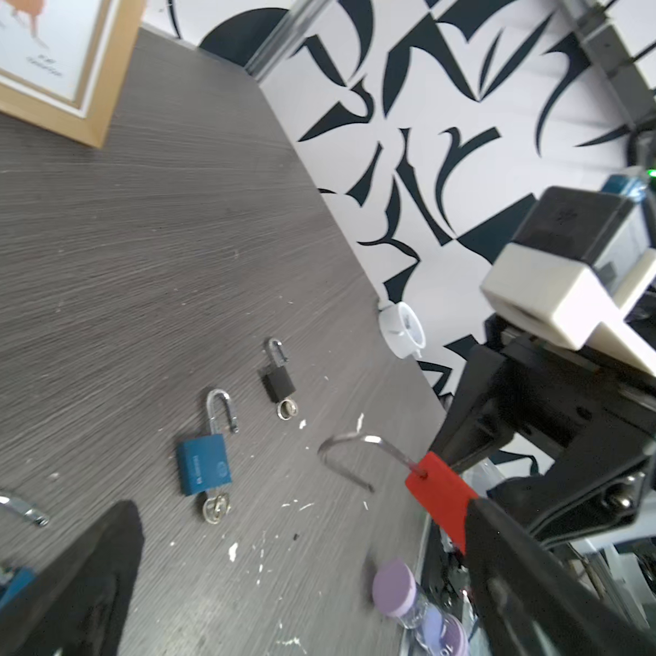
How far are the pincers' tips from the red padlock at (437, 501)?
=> It's 101 mm.
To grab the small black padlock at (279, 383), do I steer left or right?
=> Left, judging by the image.
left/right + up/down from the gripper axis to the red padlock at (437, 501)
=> It's 64 mm right and 58 mm down in the gripper's frame.
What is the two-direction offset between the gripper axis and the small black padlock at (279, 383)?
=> Shift 15 mm left and 134 mm down.
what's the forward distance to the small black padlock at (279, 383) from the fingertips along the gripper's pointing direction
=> Approx. 237 mm.
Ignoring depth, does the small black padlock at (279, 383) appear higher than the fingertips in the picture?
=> Yes.
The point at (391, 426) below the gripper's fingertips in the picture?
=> No.
